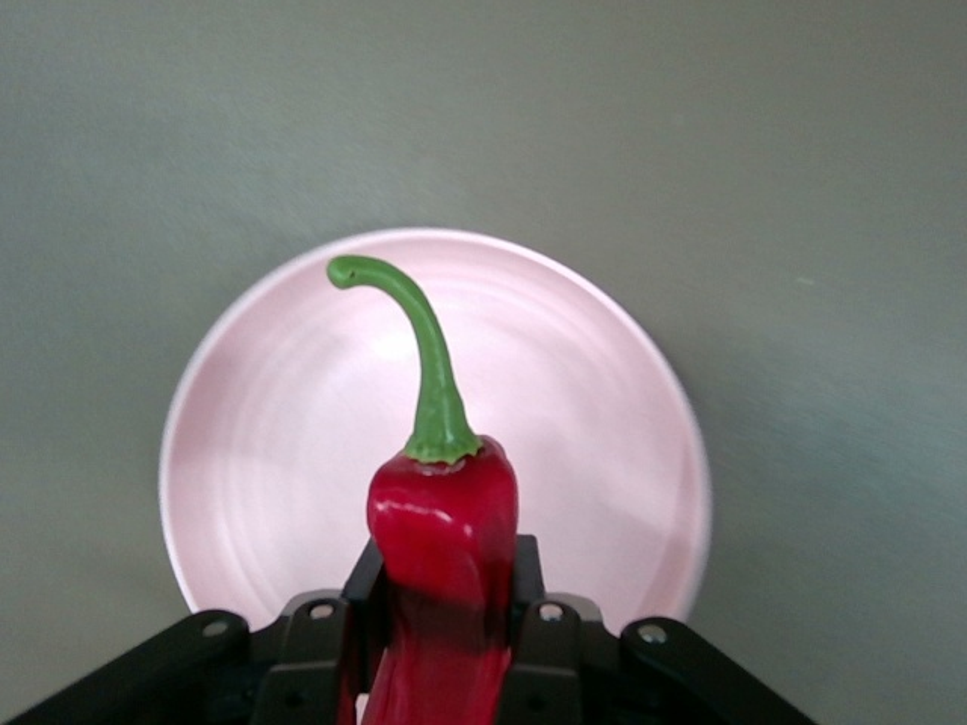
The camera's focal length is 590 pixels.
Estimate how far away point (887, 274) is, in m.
0.216
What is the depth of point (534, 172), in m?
0.218
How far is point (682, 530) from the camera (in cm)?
21.3
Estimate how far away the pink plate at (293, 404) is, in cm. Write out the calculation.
Physical size ≈ 18.7 cm
Edges: (167, 428), (697, 430)
Size in the image = √((697 − 167)² + (430 − 428)²) = 530 px
Depth = focal length × physical size ÷ size in the image = 590 × 18.7 ÷ 530 = 20.8 cm
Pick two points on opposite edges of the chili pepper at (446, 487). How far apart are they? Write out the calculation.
Physical size ≈ 3.4 cm
Edges: (369, 493), (516, 482)
Size in the image = √((516 − 369)² + (493 − 482)²) = 147 px
